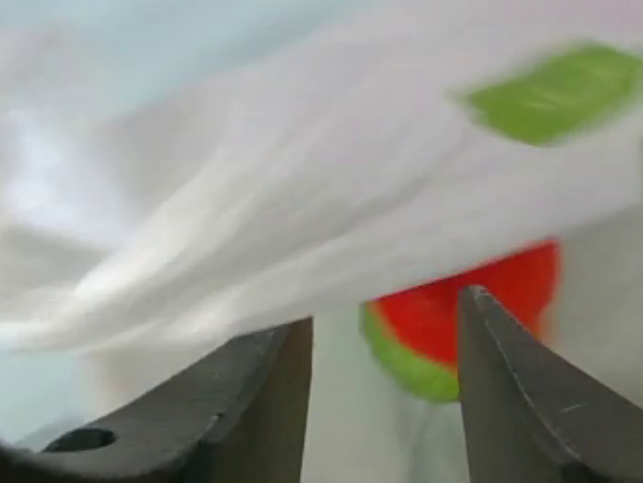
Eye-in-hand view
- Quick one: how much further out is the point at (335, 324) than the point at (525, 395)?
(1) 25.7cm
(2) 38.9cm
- 1
